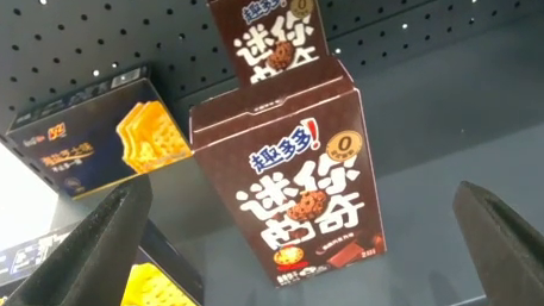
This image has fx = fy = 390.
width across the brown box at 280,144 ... 87 millimetres
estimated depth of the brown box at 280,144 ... 205 millimetres
